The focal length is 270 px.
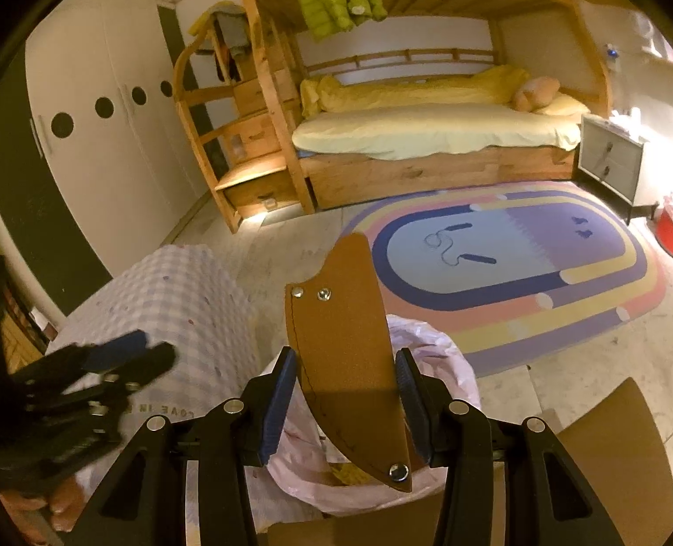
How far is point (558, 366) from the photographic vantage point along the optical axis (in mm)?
456

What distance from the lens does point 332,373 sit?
0.381ft

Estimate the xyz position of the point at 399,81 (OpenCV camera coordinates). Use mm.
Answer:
(547, -1759, 1971)

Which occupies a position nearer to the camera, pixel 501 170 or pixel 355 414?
pixel 355 414

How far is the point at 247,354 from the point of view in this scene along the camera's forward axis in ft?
1.518

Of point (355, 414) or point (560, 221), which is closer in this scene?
point (355, 414)

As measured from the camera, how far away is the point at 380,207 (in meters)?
1.192

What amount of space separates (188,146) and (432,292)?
222.7 centimetres

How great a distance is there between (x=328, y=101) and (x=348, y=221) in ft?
3.717

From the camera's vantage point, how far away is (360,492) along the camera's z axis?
0.680 feet

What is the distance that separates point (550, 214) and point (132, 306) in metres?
1.373

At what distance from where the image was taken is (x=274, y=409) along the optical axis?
7.8 centimetres

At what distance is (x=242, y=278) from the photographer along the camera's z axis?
105.6 centimetres

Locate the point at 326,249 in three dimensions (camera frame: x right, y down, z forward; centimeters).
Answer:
(-4.0, -9.3, 104.9)

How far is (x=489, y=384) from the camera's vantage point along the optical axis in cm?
49.6

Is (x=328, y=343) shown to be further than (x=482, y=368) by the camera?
No

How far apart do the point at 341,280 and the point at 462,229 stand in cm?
93.9
